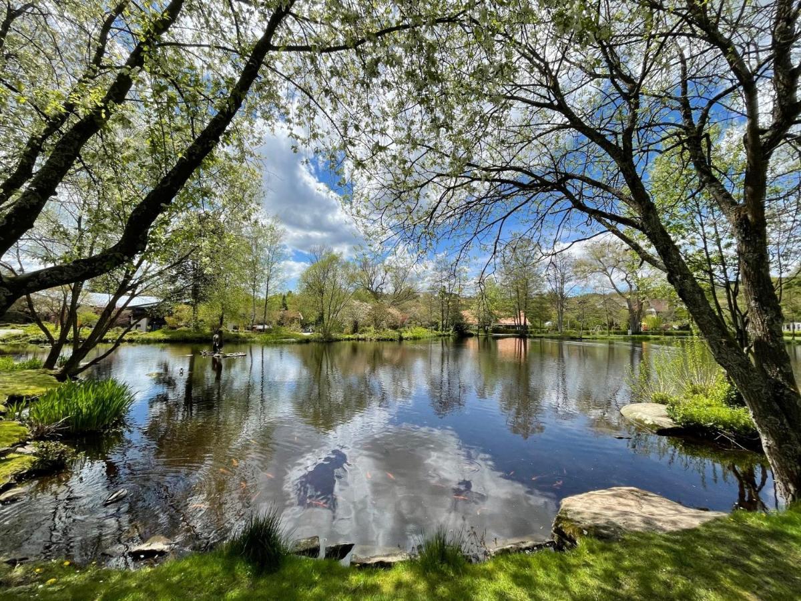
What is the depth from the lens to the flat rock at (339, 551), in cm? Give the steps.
Opposite edges: (324, 549), (352, 549)
True size across the line of sight ~ 38.3 cm
Size in pixels = 352 - 324 = 28 px
Focal length ~ 320 px
Depth = focal length * true size / size in pixels = 320 * 38.3 / 28 = 437.7 cm
